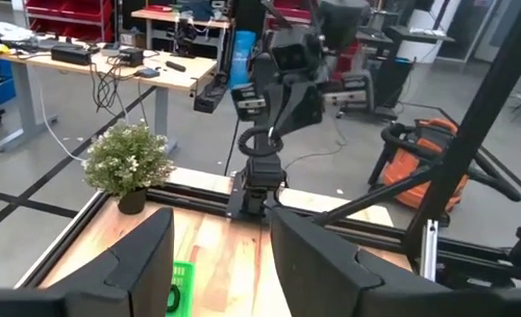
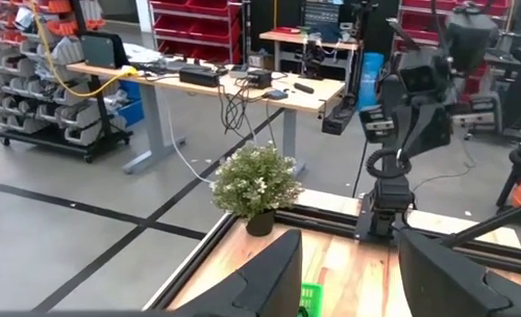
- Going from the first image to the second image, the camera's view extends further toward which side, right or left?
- Left
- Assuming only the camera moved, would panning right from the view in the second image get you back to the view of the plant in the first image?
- Yes
